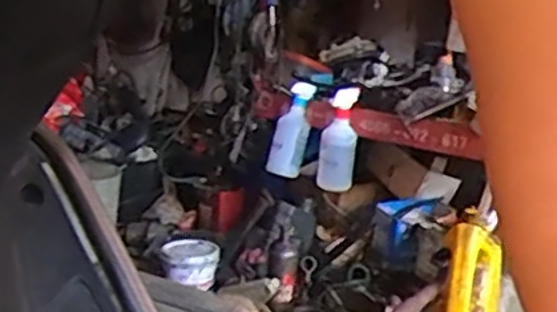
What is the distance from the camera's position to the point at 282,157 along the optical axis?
1.61 m

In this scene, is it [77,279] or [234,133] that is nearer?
[77,279]

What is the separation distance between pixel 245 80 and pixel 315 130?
0.21m

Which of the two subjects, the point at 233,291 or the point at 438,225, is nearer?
the point at 233,291

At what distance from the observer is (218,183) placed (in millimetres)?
1817

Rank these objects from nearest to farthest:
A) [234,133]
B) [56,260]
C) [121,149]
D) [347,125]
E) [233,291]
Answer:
1. [56,260]
2. [233,291]
3. [347,125]
4. [234,133]
5. [121,149]

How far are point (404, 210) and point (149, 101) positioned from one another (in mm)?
1307

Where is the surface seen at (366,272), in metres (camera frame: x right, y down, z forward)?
(0.180, 0.240, 1.584)

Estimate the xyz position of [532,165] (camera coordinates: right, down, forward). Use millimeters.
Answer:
(57, 2, 174)

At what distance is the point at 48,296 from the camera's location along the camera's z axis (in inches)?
19.23

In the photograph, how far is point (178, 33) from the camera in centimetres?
216.2

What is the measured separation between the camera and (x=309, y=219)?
5.389 feet

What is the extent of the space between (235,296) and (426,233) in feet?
1.39

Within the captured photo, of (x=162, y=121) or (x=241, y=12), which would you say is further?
(x=162, y=121)

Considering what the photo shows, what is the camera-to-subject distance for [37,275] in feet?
1.60

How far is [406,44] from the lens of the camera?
176.3 cm

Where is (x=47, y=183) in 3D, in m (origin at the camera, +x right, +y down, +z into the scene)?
(-0.159, 0.019, 0.525)

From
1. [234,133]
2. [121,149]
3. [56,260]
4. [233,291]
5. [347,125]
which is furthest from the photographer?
[121,149]

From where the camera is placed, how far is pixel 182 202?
1884 millimetres

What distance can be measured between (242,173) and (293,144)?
0.22 metres

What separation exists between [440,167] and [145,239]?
2.297ft

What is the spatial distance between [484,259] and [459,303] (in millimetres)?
86

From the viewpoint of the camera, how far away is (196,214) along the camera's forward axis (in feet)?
6.10
